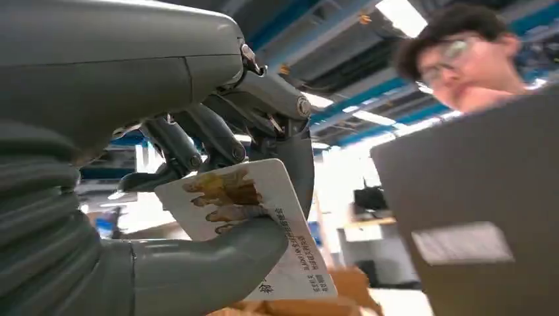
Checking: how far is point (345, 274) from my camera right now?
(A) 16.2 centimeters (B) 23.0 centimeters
(B)
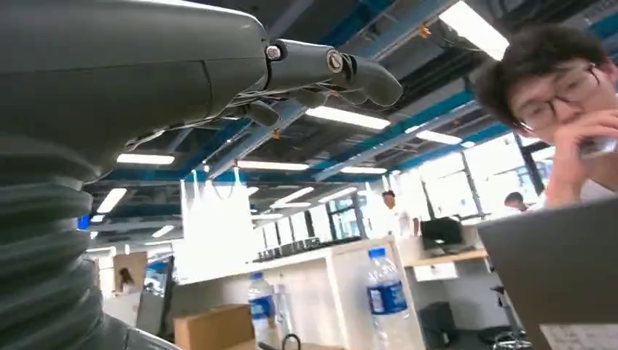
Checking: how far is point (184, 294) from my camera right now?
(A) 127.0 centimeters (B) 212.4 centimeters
(A)
